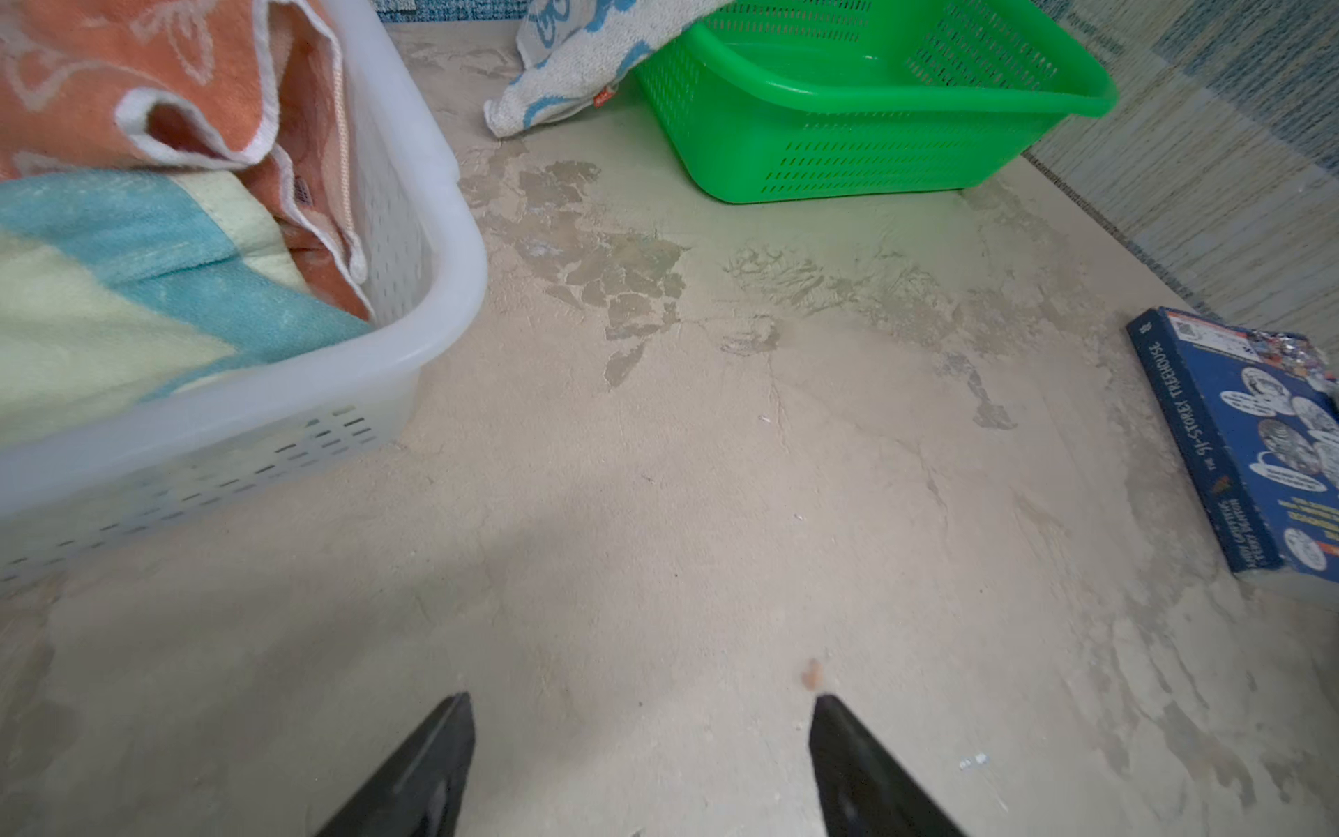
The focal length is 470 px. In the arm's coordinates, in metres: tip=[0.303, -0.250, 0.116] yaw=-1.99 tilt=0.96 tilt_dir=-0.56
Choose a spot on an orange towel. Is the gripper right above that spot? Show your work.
Orange towel: at (132, 82)
Spot straight below the gripper: (586, 670)
Error right in the picture: about -0.157 m
Error up in the picture: about 0.151 m
Picture right, in the arm's axes = (cos(yaw), sin(yaw)) = (cos(-1.99), sin(-1.99)) = (-0.407, -0.913)
Picture up, in the arm's axes = (-sin(yaw), cos(yaw)) = (0.913, -0.407)
Move = error right * picture right + error up * picture up = -0.157 * (-0.407, -0.913) + 0.151 * (0.913, -0.407) = (0.202, 0.082) m
Target = tip + move = (0.303, -0.250) + (0.202, 0.082) = (0.505, -0.168) m
Length of the move = sqrt(0.202^2 + 0.082^2) = 0.218 m
Lined up (within 0.02 m)? 0.218 >= 0.02, so no
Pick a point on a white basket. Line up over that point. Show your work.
White basket: at (118, 478)
Spot straight below the gripper: (586, 670)
Error right in the picture: about -0.107 m
Error up in the picture: about 0.034 m
Picture right, in the arm's axes = (cos(yaw), sin(yaw)) = (cos(-1.99), sin(-1.99)) = (-0.407, -0.913)
Picture up, in the arm's axes = (-sin(yaw), cos(yaw)) = (0.913, -0.407)
Move = error right * picture right + error up * picture up = -0.107 * (-0.407, -0.913) + 0.034 * (0.913, -0.407) = (0.075, 0.084) m
Target = tip + move = (0.303, -0.250) + (0.075, 0.084) = (0.378, -0.166) m
Length of the move = sqrt(0.075^2 + 0.084^2) = 0.113 m
Already lined up (within 0.02 m)? 0.113 >= 0.02, so no
